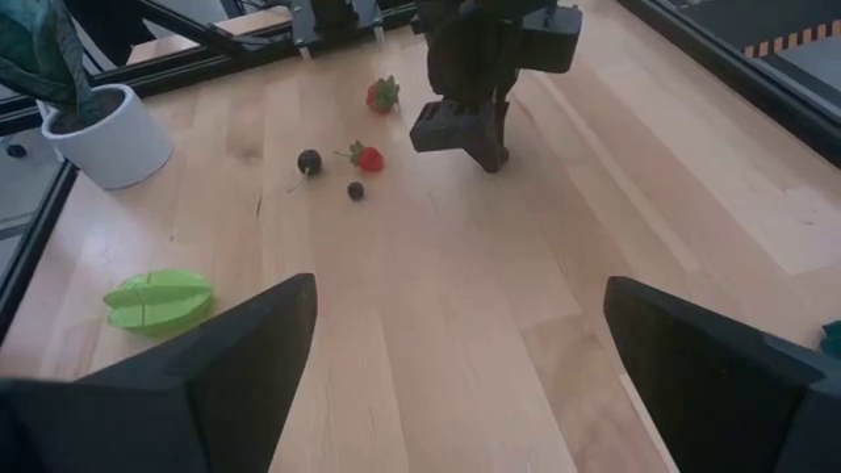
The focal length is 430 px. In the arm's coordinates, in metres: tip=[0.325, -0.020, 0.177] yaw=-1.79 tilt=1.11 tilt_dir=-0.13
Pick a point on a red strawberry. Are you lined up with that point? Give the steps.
Red strawberry: at (384, 91)
Where the gripper would land, going straight down: below the image
Error right in the image ≈ -0.076 m
Error up in the image ≈ 0.373 m
Image right, in the arm's axes = (cos(yaw), sin(yaw)) = (cos(-1.79), sin(-1.79)) = (-0.217, -0.976)
Image up, in the arm's axes = (-sin(yaw), cos(yaw)) = (0.976, -0.217)
Move = error right * image right + error up * image up = -0.076 * (-0.217, -0.976) + 0.373 * (0.976, -0.217) = (0.381, -0.007) m
New position = tip + move = (0.325, -0.020) + (0.381, -0.007) = (0.706, -0.027) m
Distance to move = sqrt(0.381^2 + (-0.007)^2) = 0.381 m
Lined up (within 0.02 m)? 0.381 >= 0.02, so no
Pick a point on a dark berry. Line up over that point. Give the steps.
Dark berry: at (310, 158)
Where the gripper would land, going straight down: below the image
Error right in the image ≈ -0.149 m
Error up in the image ≈ 0.286 m
Image right, in the arm's axes = (cos(yaw), sin(yaw)) = (cos(-1.79), sin(-1.79)) = (-0.217, -0.976)
Image up, in the arm's axes = (-sin(yaw), cos(yaw)) = (0.976, -0.217)
Move = error right * image right + error up * image up = -0.149 * (-0.217, -0.976) + 0.286 * (0.976, -0.217) = (0.311, 0.083) m
New position = tip + move = (0.325, -0.020) + (0.311, 0.083) = (0.636, 0.063) m
Distance to move = sqrt(0.311^2 + 0.083^2) = 0.322 m
Already lined up (within 0.02 m)? 0.322 >= 0.02, so no
